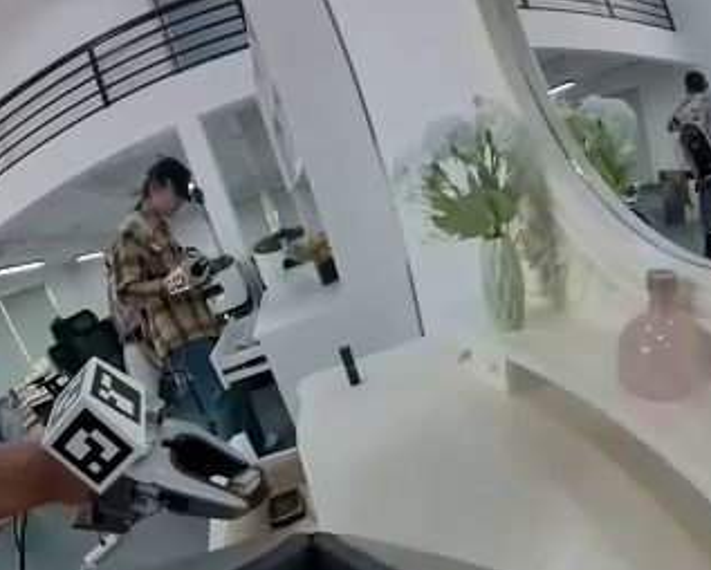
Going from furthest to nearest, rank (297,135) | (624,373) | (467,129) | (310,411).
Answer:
(297,135), (310,411), (467,129), (624,373)

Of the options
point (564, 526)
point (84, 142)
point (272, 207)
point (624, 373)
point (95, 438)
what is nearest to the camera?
point (95, 438)

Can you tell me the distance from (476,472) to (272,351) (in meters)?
0.975

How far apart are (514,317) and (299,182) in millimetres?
1316

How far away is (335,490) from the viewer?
365 mm

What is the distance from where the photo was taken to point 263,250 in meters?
2.455

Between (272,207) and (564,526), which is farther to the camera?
(272,207)

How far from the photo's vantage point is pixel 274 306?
156.6 centimetres

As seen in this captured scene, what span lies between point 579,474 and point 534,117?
1.407 ft

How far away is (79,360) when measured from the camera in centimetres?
190.6

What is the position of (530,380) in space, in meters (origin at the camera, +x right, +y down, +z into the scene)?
(0.258, 0.129, 0.460)

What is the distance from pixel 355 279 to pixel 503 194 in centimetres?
84.0

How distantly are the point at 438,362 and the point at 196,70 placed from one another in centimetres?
338.6

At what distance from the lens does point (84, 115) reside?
2.667 m

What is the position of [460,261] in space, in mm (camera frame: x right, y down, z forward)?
(258, -62, 840)

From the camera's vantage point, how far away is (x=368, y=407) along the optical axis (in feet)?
1.746

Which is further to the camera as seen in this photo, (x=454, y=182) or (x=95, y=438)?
(x=454, y=182)

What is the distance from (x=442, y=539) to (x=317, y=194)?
1.067 m

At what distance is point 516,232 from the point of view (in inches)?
18.31

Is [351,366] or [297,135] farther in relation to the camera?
[297,135]

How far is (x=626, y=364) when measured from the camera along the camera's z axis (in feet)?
0.913

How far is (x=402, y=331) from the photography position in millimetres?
1296

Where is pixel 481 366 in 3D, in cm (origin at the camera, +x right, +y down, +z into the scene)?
(19.5, 12.0, 50.3)
